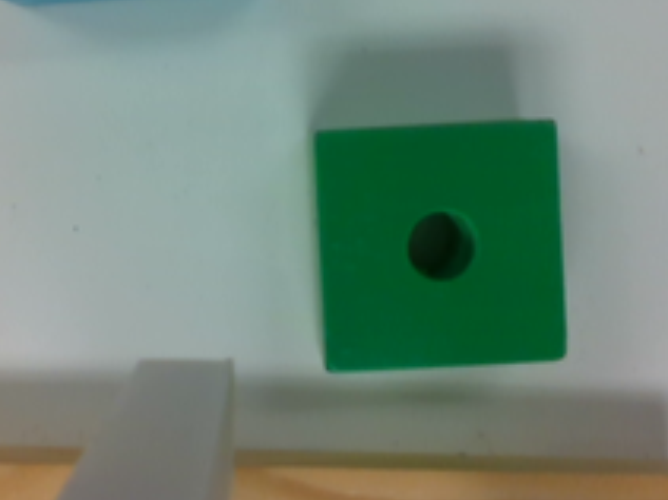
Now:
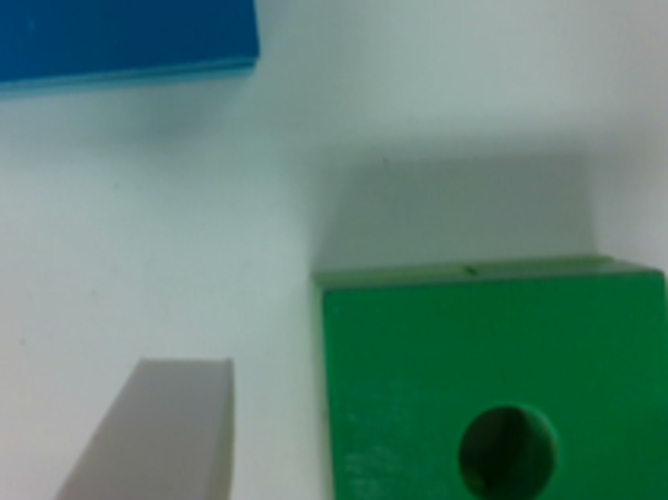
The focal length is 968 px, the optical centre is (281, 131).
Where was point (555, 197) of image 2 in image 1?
[489, 78]
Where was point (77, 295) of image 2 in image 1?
[139, 145]
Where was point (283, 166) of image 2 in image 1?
[289, 53]
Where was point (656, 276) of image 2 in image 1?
[550, 124]
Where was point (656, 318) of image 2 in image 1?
[548, 152]
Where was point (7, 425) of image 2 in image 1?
[89, 237]
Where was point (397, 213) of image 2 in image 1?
[372, 89]
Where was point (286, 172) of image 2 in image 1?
[291, 58]
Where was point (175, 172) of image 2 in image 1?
[210, 57]
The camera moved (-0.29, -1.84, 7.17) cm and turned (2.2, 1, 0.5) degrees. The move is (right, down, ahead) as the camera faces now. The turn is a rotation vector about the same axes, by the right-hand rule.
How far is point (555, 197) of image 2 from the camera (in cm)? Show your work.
Same point in image 1: (489, 78)
Lens distortion: small
Without the rotation = (489, 78) rotated by (-2.2, -1, -0.5) degrees = (471, 114)
Parallax in x = 471 - 555 = -84 px
Pixels from centre = 471 - 281 = 190 px
Depth = (focal length · move right - pixels from centre · move ahead) / parallax = (968 · (-0.29) - 190 · 7.17) / (-84) = (-280.72 - 1362.3) / (-84) = -1643.02 / (-84) = 19.6 cm
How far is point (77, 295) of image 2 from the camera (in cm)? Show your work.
Same point in image 1: (139, 145)
Lens distortion: small
Without the rotation = (139, 145) rotated by (-2.2, -1, -0.5) degrees = (122, 184)
Parallax in y = 184 - 295 = -111 px
Pixels from centre = 184 - 131 = 53 px
Depth = (focal length · move down - pixels from centre · move ahead) / parallax = (968 · (-1.84) - 53 · 7.17) / (-111) = (-1781.12 - 380.01) / (-111) = -2161.13 / (-111) = 19.5 cm
